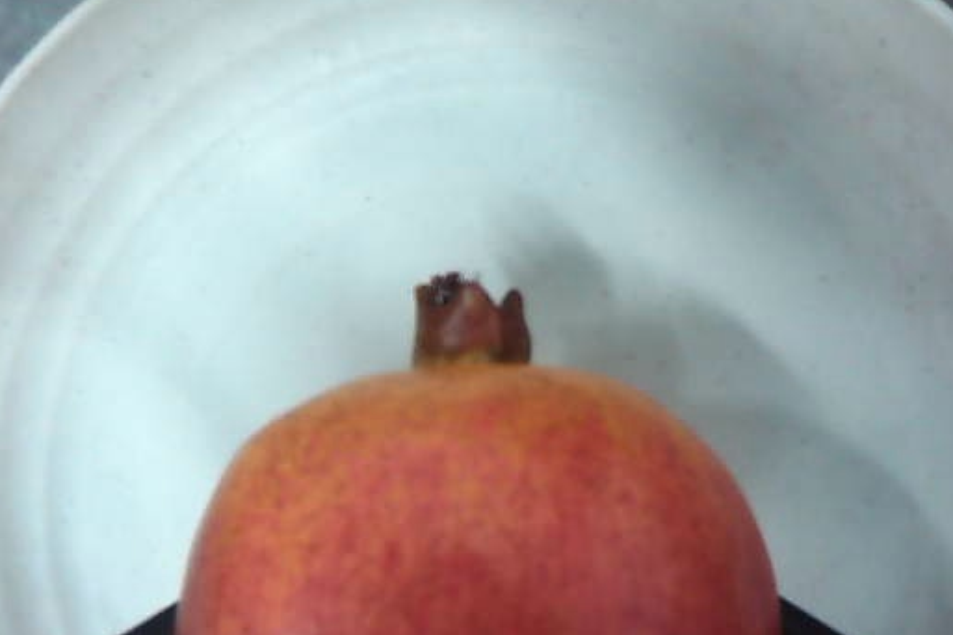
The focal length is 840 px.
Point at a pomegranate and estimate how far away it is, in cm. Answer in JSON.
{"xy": [478, 606], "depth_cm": 7.6}
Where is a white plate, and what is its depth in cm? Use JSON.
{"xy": [90, 253], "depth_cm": 15.1}
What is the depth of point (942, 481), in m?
0.134
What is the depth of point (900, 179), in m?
0.134
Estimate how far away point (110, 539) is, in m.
0.154
